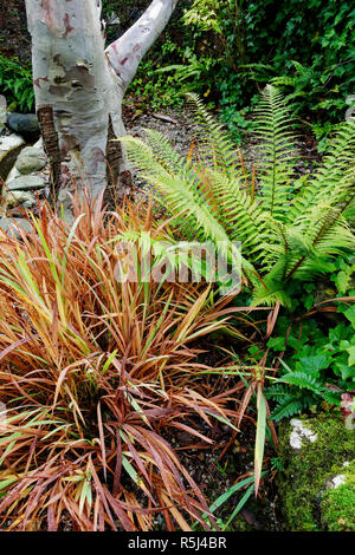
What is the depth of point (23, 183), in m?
3.709
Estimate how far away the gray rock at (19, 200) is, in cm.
353.9
